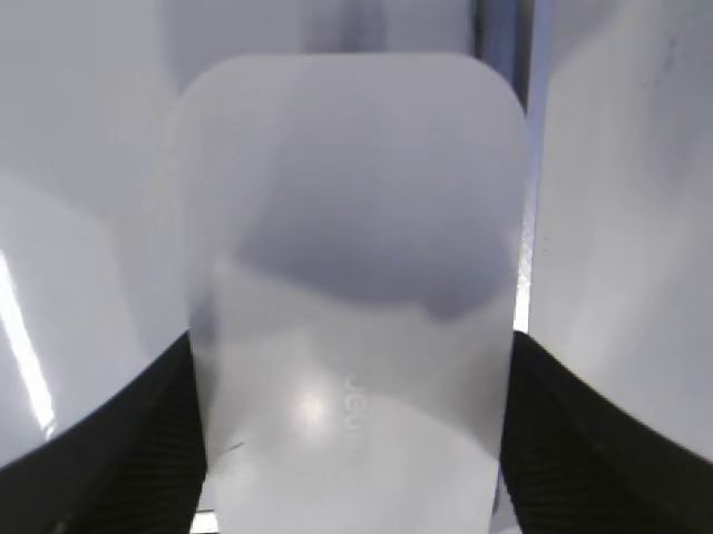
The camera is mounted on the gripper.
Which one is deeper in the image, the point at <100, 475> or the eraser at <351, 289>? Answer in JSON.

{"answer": "eraser at <351, 289>"}

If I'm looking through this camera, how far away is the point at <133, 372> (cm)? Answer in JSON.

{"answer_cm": 17.3}

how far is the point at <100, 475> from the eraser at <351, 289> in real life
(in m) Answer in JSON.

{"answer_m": 0.047}

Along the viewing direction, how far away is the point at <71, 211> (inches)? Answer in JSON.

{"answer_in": 5.9}

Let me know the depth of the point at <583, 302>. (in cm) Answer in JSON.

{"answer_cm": 18.2}

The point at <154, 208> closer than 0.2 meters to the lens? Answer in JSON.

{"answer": true}

